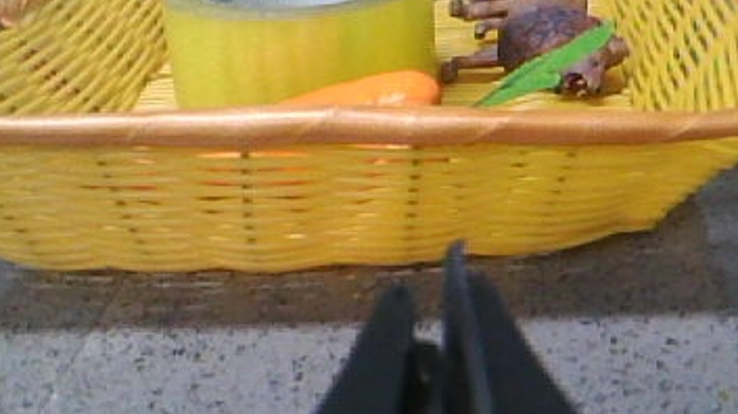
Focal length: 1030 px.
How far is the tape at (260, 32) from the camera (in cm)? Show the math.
True span ≈ 10.1 cm
Edges: (169, 43), (430, 12)
Span in pixels = √((430 − 169)² + (43 − 12)²) = 263 px
Depth = focal length × true span ÷ span in pixels = 1030 × 10.1 ÷ 263 = 39.6 cm
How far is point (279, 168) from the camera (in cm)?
28.2
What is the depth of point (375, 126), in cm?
26.7
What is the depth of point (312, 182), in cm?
28.6
